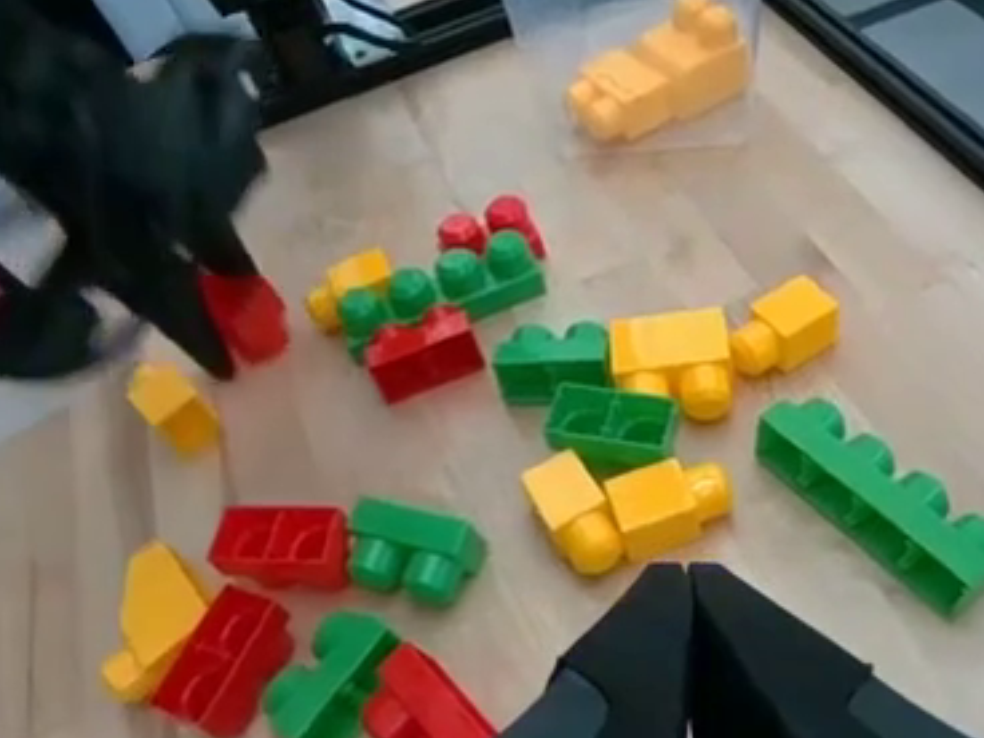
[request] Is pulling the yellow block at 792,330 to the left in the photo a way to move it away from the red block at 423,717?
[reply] no
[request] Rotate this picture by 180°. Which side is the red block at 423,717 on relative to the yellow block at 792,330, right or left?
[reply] right
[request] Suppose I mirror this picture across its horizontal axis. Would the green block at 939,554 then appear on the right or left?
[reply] right
